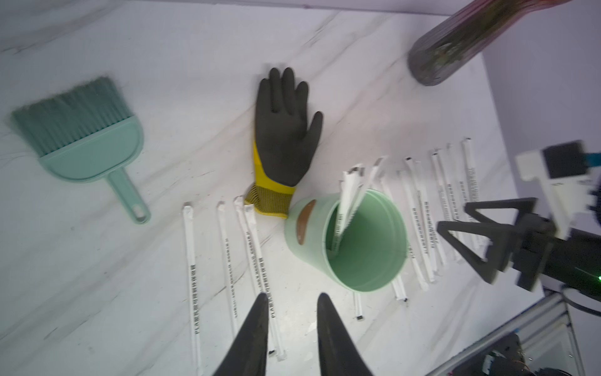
Would tapping the teal handle from the right move it closer to the middle of the image?
no
Which side of the teal handle is its near side to the gripper, left or right, as the camera sees it?
right
